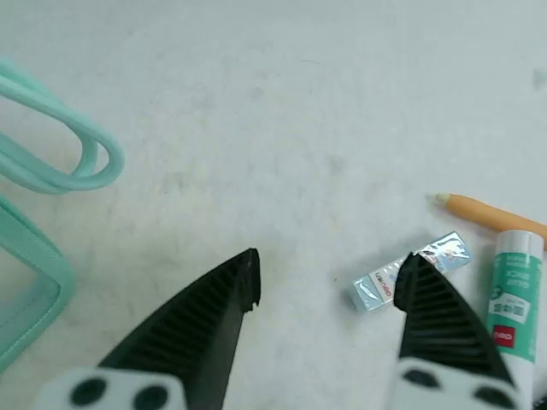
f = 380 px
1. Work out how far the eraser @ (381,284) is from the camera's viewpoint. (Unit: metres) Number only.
0.192
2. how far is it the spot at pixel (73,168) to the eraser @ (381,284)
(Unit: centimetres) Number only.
17.8
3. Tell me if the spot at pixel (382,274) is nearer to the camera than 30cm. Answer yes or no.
Yes
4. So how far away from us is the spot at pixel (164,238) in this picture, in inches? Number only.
8.1
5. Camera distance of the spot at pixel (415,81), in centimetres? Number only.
24.9
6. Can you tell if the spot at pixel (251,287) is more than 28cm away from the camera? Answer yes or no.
No
